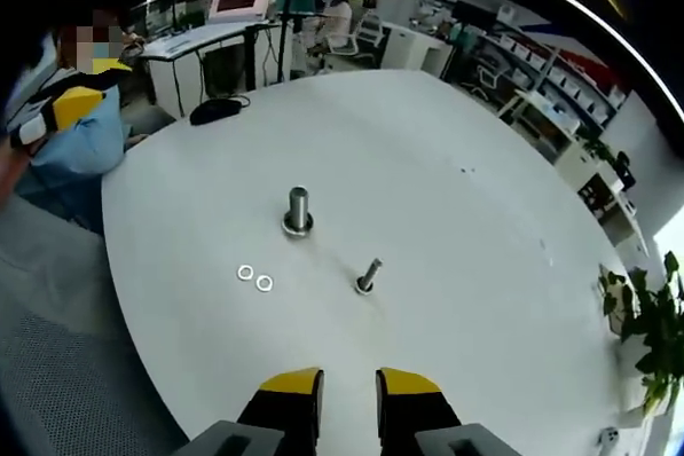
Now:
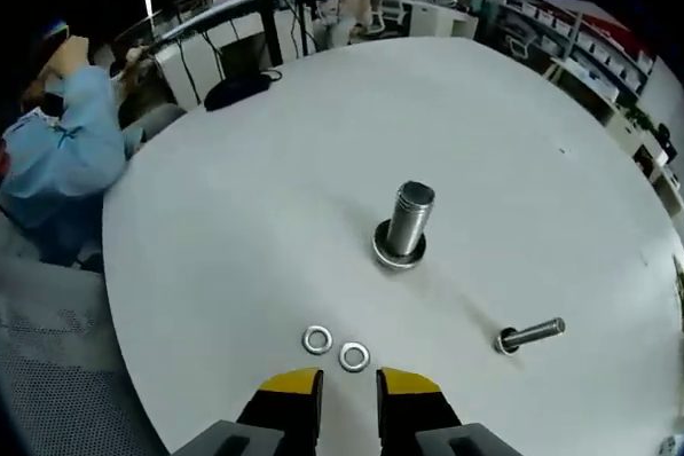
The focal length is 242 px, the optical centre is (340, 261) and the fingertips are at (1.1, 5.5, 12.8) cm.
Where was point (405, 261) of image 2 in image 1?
[300, 231]
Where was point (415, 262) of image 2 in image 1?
[307, 232]
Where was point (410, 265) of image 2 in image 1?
[304, 233]
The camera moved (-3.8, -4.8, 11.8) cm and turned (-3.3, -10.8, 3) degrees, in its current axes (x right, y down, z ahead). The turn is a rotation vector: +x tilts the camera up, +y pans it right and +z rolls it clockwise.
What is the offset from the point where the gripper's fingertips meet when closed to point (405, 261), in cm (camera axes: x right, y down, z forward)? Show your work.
In image 1: (300, 231)
Lens distortion: small
Without the rotation = (300, 231) rotated by (3.3, 10.8, -3) degrees = (344, 218)
Shift in x = 344 − 405 = -61 px
Pixels from centre = 344 − 340 = 4 px
Depth = (focal length × move right − pixels from centre × move ahead) / shift = (242 × (-3.8) − 4 × 11.8) / (-61) = (-919.6 − 47.2) / (-61) = -966.8 / (-61) = 15.8 cm
Right of the camera = (x − centre x) × depth / focal length = (405 − 340) × 15.8 / 242 = 4.2 cm
Down from the camera = (y − centre y) × depth / focal length = (261 − 261) × 15.8 / 242 = 0.0 cm
Offset = (right, down, depth) − fingertips = (4.2, 0.0, 15.8) − (1.1, 5.5, 12.8) = (3.1, -5.5, 3.0) cm
Would the fingertips close on that exact spot? no
